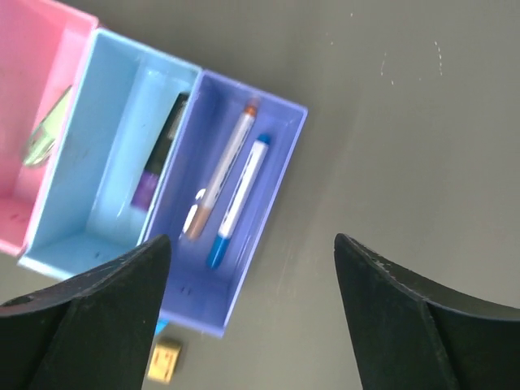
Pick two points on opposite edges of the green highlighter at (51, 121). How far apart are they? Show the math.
Physical size ~ 8.0 cm
Edge pixels: (29, 167), (69, 86)
Apparent size = sqrt((69 - 29)**2 + (167 - 86)**2) = 90 px
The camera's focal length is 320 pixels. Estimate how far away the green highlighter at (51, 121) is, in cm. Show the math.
Distance = focal length * physical size / apparent size = 320 * 8.0 / 90 = 28.4 cm
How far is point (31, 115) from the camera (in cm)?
27.5
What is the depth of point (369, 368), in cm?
10.3
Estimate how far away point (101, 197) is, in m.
0.286
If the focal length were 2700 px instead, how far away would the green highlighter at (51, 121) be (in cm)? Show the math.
Distance = focal length * physical size / apparent size = 2700 * 8.0 / 90 = 240.0 cm
